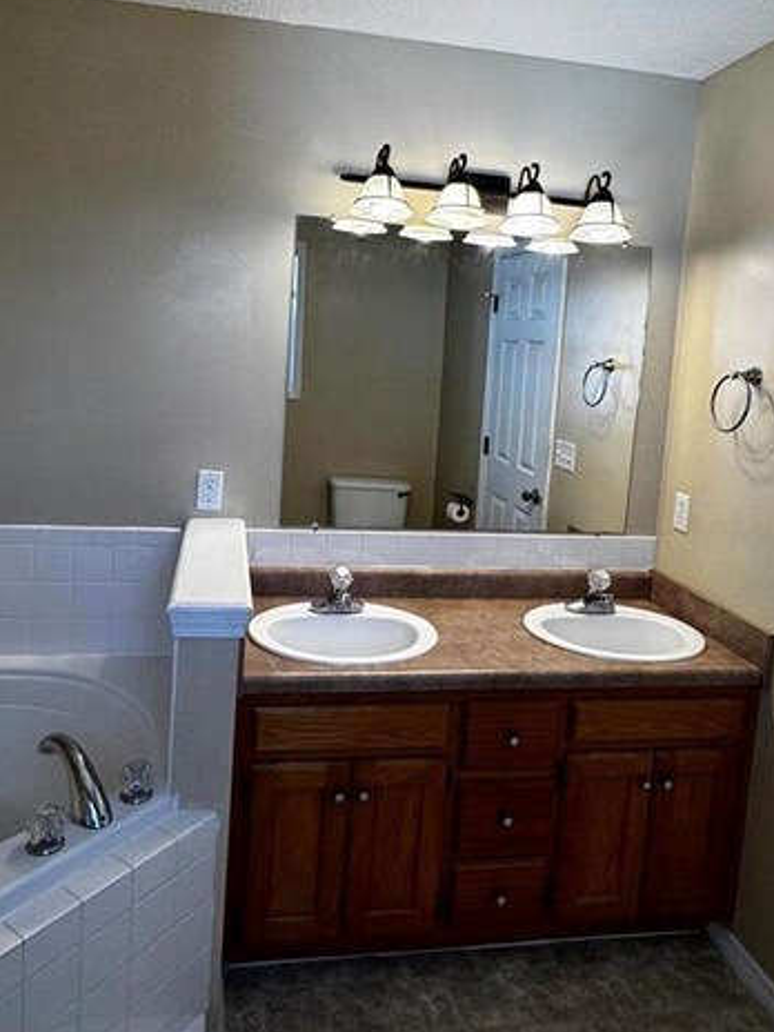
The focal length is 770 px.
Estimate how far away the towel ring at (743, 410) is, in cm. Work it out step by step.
Edge pixels: (755, 366), (718, 433)
True size ≈ 20.6 cm
Size in the image = √((755 − 718)² + (433 − 366)²) = 77 px
Distance = focal length × true size / size in the image = 770 × 20.6 / 77 = 206.0 cm
